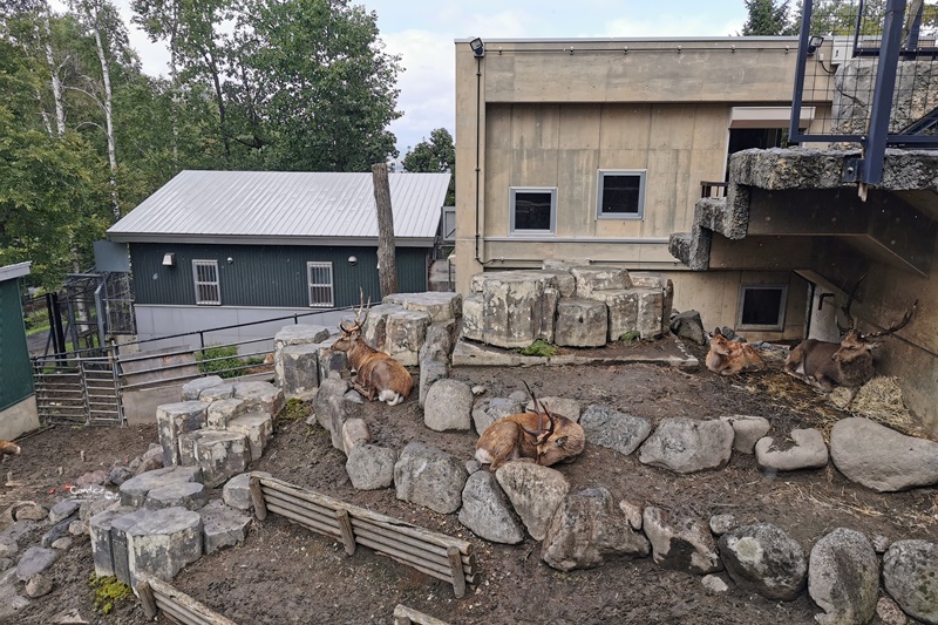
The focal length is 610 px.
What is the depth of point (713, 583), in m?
5.160
